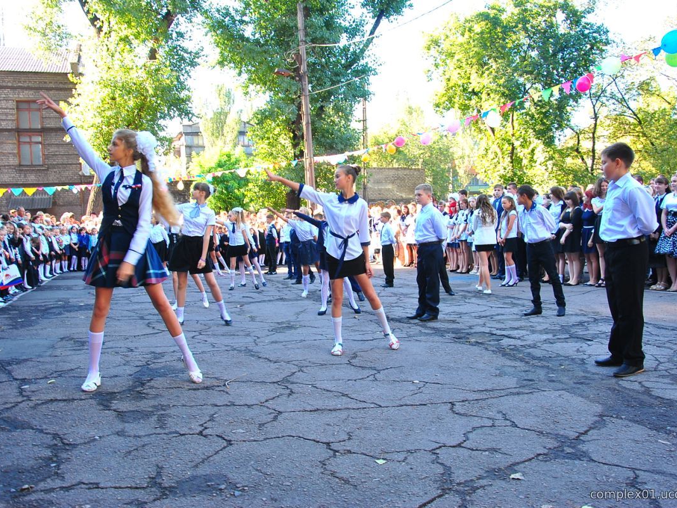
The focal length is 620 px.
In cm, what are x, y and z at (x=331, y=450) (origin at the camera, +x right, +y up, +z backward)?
(-4, -112, -355)

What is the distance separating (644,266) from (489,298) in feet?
18.4

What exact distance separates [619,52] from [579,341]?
31.2m

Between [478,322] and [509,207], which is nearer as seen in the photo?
[478,322]

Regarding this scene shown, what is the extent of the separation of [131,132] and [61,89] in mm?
34982

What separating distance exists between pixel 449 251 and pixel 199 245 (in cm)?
1028

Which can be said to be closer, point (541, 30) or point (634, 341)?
point (634, 341)

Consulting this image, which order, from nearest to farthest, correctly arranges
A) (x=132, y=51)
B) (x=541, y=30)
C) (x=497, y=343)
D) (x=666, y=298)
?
(x=497, y=343)
(x=666, y=298)
(x=132, y=51)
(x=541, y=30)

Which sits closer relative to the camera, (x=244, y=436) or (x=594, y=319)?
(x=244, y=436)

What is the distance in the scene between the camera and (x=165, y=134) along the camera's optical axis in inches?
1056

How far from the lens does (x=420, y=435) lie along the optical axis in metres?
3.79

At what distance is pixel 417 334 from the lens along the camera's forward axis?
7.40m

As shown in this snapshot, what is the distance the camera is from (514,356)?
6.06 metres

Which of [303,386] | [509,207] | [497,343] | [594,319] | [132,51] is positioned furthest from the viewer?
[132,51]

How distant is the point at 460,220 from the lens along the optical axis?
53.3 feet

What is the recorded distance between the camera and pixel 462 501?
290 cm

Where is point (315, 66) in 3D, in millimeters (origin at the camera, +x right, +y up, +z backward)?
(-969, 7917, -26415)

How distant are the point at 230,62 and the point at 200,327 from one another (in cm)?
2154

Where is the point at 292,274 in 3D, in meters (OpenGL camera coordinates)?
(-1.28, -0.58, -17.40)

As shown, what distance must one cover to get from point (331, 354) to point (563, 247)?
8.43 m

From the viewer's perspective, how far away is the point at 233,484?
308 cm

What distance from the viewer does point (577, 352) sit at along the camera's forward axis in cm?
621

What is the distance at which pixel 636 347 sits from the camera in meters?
5.27
